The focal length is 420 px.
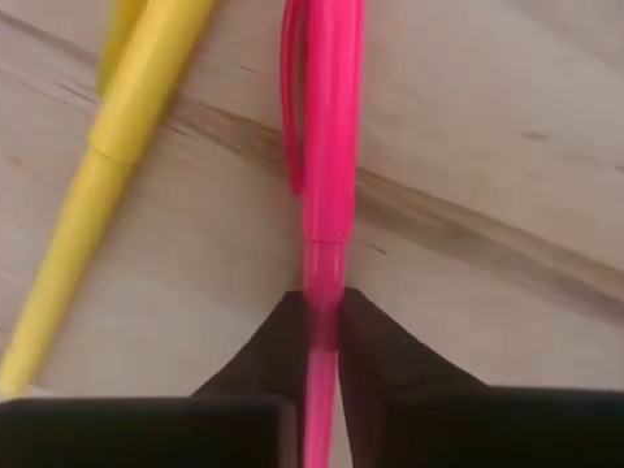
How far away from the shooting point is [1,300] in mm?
106

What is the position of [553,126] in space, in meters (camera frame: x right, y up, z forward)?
(0.056, 0.025, 0.102)

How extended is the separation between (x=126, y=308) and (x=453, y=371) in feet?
0.274

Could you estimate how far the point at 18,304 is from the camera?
0.349 ft

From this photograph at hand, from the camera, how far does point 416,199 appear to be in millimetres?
106

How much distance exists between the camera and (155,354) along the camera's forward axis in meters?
0.115

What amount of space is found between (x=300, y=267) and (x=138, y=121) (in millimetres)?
53

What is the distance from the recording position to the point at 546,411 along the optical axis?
0.122 feet

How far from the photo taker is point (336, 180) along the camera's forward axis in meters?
0.092

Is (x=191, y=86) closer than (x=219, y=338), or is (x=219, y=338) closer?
(x=191, y=86)

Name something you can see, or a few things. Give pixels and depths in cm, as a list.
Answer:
- pink marker (324,143): 9.0 cm

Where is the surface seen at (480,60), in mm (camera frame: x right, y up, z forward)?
(37, 38, 95)

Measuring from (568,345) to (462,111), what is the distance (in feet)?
0.255

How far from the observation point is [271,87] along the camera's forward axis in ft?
0.311

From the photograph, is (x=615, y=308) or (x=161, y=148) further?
(x=615, y=308)

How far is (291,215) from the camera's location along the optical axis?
10.6 centimetres

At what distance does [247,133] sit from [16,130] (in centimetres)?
5.4
